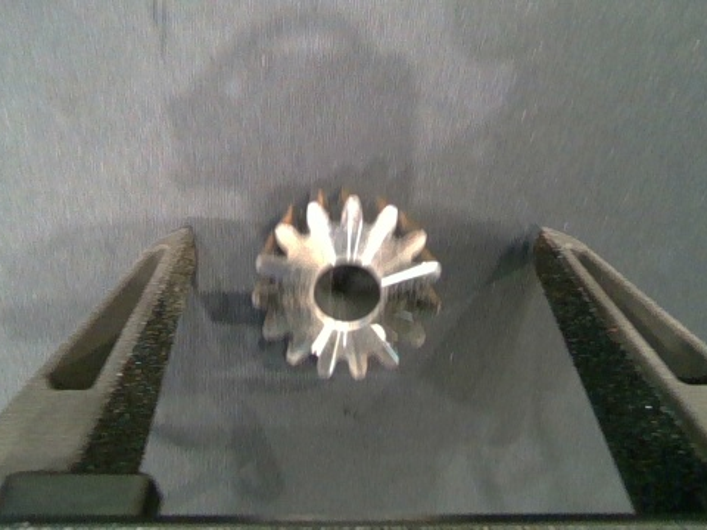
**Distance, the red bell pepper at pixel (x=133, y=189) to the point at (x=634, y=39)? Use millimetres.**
Not found.

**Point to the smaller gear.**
(x=349, y=287)

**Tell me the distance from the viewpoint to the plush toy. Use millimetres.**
No plush toy in view.

